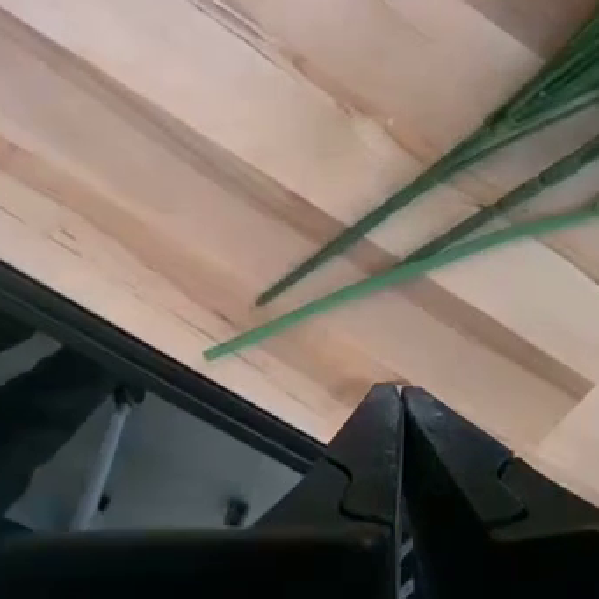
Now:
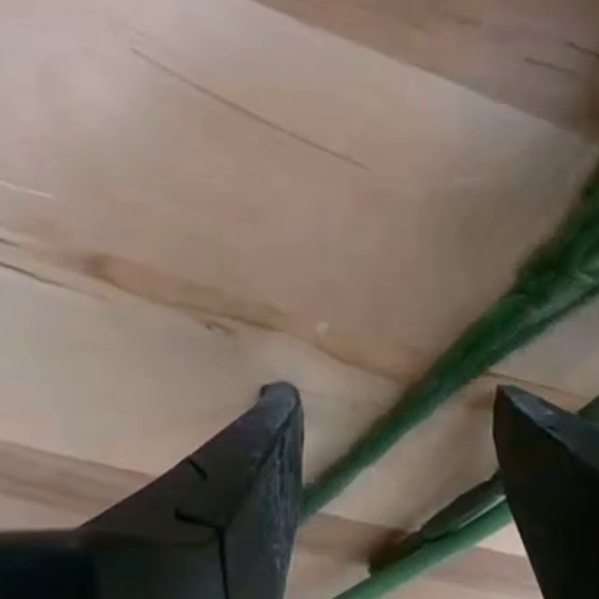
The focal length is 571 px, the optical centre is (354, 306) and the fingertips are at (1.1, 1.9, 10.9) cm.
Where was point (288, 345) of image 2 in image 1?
[373, 127]
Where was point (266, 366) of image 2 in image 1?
[360, 137]
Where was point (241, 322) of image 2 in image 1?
[354, 108]
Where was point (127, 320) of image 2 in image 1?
[303, 93]
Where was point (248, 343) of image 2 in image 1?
[355, 121]
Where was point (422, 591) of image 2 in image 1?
[391, 300]
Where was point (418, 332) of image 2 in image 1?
[437, 132]
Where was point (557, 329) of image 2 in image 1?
[502, 155]
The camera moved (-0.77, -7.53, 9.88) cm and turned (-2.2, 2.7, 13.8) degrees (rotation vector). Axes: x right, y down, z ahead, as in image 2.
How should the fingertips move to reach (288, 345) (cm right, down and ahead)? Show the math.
Match in image 1: (373, 127)
Lens distortion: small
Without the rotation = (373, 127) rotated by (2.2, -2.7, -13.8) degrees = (300, 106)
Parallax in y = 106 - 345 = -239 px
Pixels from centre = 106 - 306 = -200 px
Depth = (focal length * move down - pixels from centre * move ahead) / parallax = (571 * (-7.53) - (-200) * 9.88) / (-239) = (-4299.63 - (-1976)) / (-239) = -2323.63 / (-239) = 9.7 cm
Right of the camera = (x - centre x) * depth / focal length = (288 - 354) * 9.7 / 571 = -1.1 cm
Down from the camera = (y - centre y) * depth / focal length = (345 - 306) * 9.7 / 571 = 0.7 cm
From the fingertips = (right, down, depth) - fingertips = (-1.1, 0.7, 9.7) - (1.1, 1.9, 10.9) = (-2.2, -1.2, -1.2) cm
Would closing now pinch that exact spot? maybe
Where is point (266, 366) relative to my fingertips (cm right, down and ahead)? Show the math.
Match in image 1: (360, 137)
Lens distortion: small
Without the rotation = (360, 137) rotated by (2.2, -2.7, -13.8) degrees = (290, 119)
Parallax in y = 119 - 366 = -247 px
Pixels from centre = 119 - 306 = -187 px
Depth = (focal length * move down - pixels from centre * move ahead) / parallax = (571 * (-7.53) - (-187) * 9.88) / (-247) = (-4299.63 - (-1847.56)) / (-247) = -2452.07 / (-247) = 9.9 cm
Right of the camera = (x - centre x) * depth / focal length = (266 - 354) * 9.9 / 571 = -1.5 cm
Down from the camera = (y - centre y) * depth / focal length = (366 - 306) * 9.9 / 571 = 1.0 cm
From the fingertips = (right, down, depth) - fingertips = (-1.5, 1.0, 9.9) - (1.1, 1.9, 10.9) = (-2.6, -0.9, -1.0) cm
Would closing now pinch that exact spot? maybe
